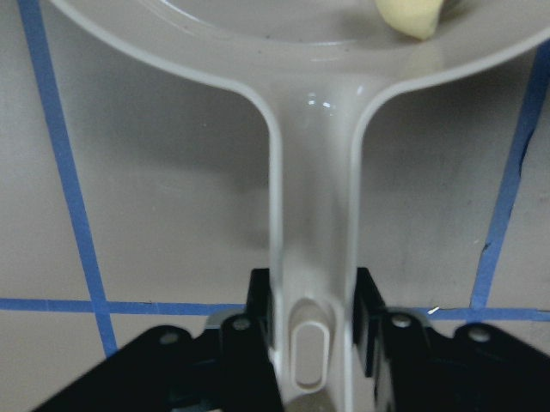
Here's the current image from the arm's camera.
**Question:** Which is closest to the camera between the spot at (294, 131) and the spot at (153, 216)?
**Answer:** The spot at (294, 131)

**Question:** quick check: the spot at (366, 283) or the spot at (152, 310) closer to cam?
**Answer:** The spot at (366, 283)

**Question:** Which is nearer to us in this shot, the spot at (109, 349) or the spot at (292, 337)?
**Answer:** The spot at (292, 337)

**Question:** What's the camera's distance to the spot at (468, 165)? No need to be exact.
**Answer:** 0.21 metres

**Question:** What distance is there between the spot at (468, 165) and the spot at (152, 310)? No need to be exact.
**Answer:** 0.20 metres

